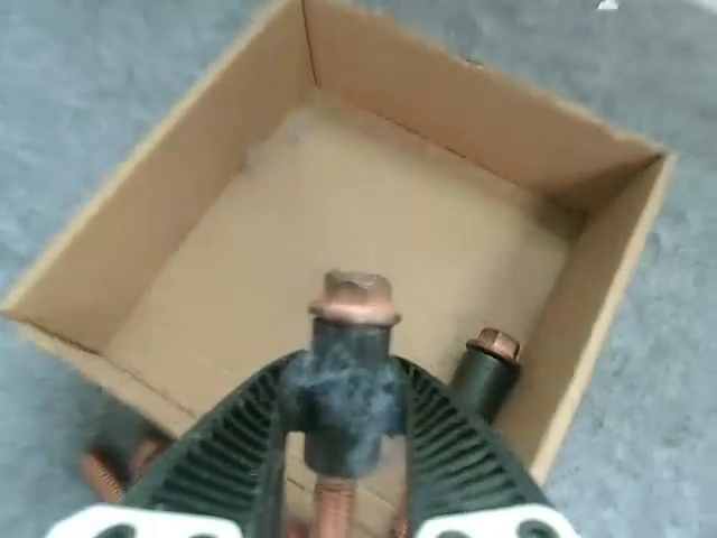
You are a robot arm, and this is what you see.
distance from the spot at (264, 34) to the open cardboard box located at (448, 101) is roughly 77 millimetres
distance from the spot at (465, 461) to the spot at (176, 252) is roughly 156 millimetres
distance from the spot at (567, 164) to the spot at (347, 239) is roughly 94 millimetres
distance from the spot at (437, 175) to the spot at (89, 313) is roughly 149 millimetres
